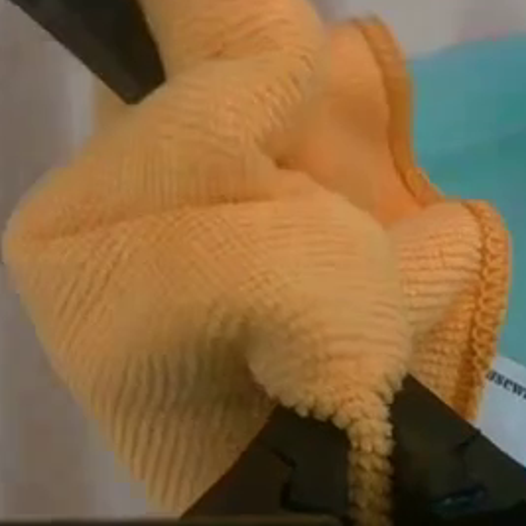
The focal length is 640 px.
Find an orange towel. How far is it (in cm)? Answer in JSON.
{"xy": [253, 268], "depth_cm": 9.4}
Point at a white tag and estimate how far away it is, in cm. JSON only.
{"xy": [523, 398], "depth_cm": 25.6}
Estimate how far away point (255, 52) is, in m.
0.11
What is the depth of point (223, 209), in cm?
10.0
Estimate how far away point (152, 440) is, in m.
0.11
